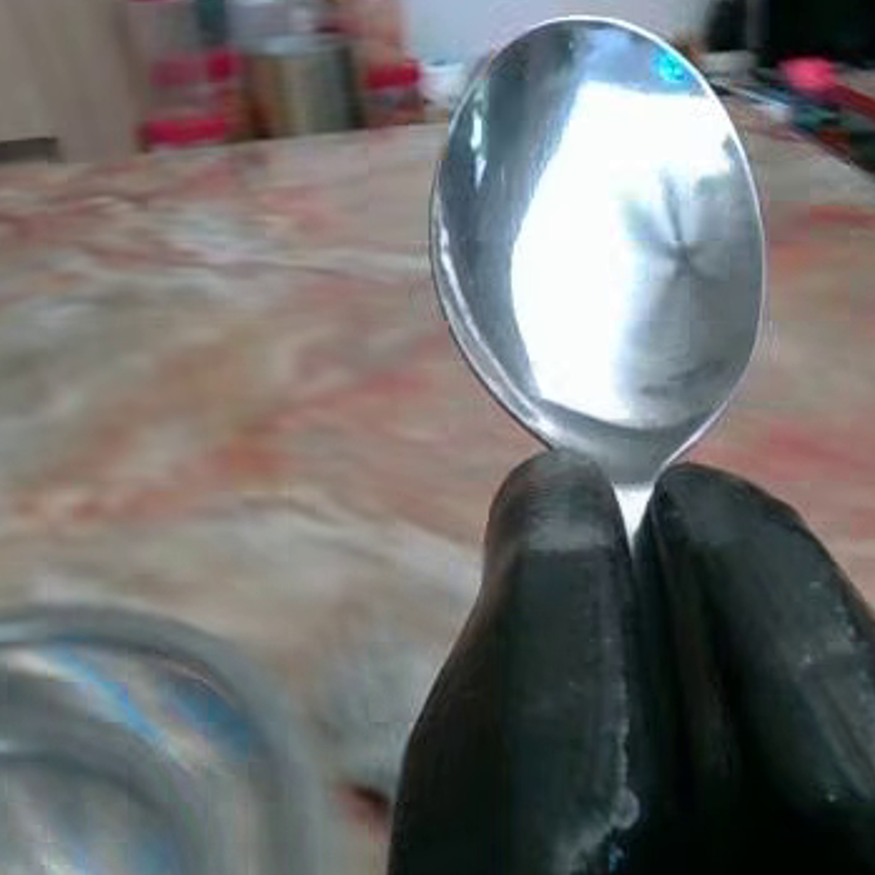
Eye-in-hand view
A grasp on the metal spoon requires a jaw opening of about 5 cm.
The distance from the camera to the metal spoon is 12 cm.
